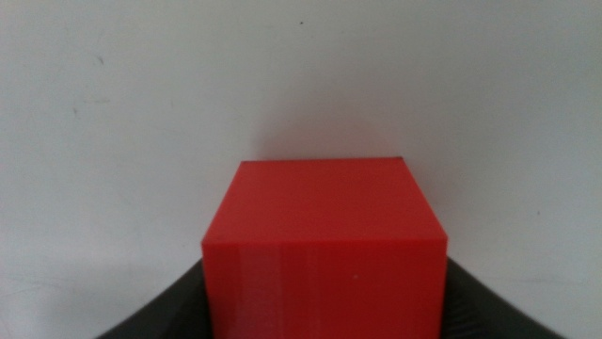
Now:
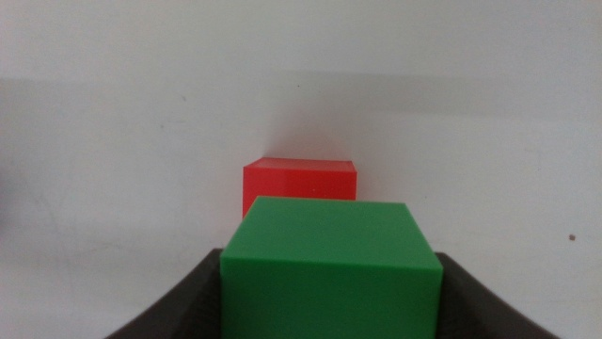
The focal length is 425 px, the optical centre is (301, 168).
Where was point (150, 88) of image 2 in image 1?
[43, 46]
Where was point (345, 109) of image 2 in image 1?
[393, 65]
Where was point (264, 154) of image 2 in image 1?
[253, 153]
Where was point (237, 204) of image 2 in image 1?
hidden
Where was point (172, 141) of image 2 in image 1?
[97, 135]
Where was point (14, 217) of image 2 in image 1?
out of view
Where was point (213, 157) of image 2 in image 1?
[168, 158]
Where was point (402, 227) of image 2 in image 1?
moved
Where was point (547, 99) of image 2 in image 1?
out of view
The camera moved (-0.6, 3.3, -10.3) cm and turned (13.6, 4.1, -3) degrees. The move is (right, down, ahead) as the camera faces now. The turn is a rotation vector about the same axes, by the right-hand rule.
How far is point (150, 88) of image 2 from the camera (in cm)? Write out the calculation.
Same point in image 1: (43, 46)
Lens distortion: small
Without the rotation = (43, 46) rotated by (-13.6, -4.1, 3) degrees = (16, 133)
Shift in x = 16 - 150 = -134 px
Pixels from centre = 16 - 301 = -285 px
Depth = (focal length · move right - pixels from centre · move ahead) / shift = (425 · (-0.6) - (-285) · (-10.3)) / (-134) = (-255 - 2935.5) / (-134) = -3190.5 / (-134) = 23.8 cm
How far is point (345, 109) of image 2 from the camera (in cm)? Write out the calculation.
Same point in image 1: (393, 65)
Lens distortion: small
Without the rotation = (393, 65) rotated by (-13.6, -4.1, 3) degrees = (362, 172)
Shift in y = 172 - 109 = 63 px
Pixels from centre = 172 - 168 = 4 px
Depth = (focal length · move down - pixels from centre · move ahead) / shift = (425 · 3.3 - 4 · (-10.3)) / 63 = (1402.5 - (-41.2)) / 63 = 1443.7 / 63 = 22.9 cm
